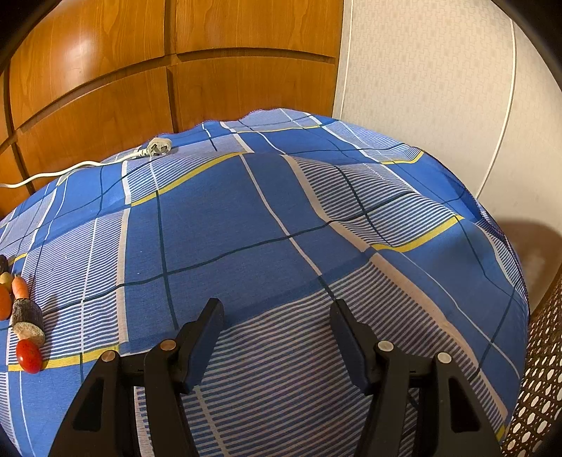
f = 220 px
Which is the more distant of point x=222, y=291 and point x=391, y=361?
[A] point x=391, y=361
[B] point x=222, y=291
B
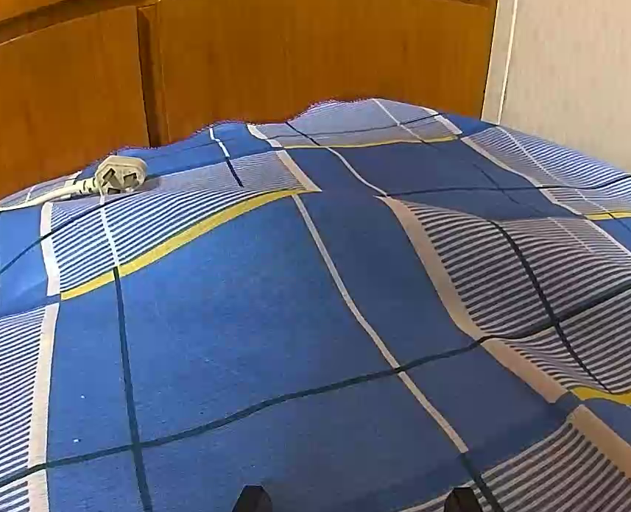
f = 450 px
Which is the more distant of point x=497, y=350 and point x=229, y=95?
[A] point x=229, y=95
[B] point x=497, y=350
A
